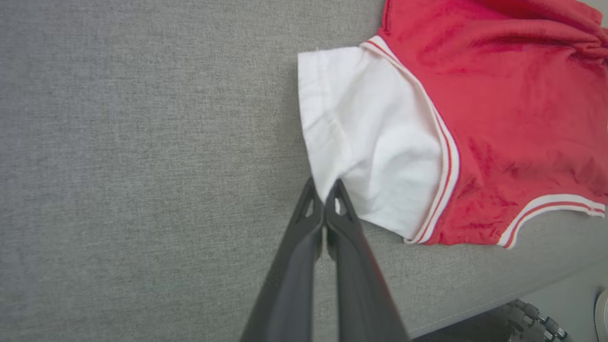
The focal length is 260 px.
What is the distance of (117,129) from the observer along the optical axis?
0.471 ft

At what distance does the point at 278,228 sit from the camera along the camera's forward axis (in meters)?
0.16

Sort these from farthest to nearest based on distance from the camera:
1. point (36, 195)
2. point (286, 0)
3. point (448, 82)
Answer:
point (448, 82) → point (286, 0) → point (36, 195)

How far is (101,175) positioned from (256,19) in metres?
0.13

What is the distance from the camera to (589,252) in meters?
0.24

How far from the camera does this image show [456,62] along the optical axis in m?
0.21

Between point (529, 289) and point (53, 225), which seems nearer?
point (53, 225)

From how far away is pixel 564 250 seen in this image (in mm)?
230

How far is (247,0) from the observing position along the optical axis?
174mm

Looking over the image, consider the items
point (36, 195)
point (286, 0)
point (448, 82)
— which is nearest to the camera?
point (36, 195)

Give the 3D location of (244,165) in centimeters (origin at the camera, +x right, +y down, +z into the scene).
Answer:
(-3.6, -0.3, 15.8)

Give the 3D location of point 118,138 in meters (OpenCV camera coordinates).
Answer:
(-0.102, -0.018, 0.143)

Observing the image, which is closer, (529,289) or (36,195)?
(36,195)

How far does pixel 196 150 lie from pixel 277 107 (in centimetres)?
5.6

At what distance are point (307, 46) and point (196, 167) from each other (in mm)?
111

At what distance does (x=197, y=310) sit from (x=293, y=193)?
8.5 centimetres

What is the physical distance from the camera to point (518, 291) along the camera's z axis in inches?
8.43

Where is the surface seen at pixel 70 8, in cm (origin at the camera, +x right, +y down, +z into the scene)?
(-13.8, -9.6, 14.7)

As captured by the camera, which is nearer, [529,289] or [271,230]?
[271,230]

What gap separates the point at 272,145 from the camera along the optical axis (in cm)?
16.3

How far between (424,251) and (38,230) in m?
0.23

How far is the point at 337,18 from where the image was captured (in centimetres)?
18.8

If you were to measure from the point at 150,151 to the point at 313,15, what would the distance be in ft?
0.47
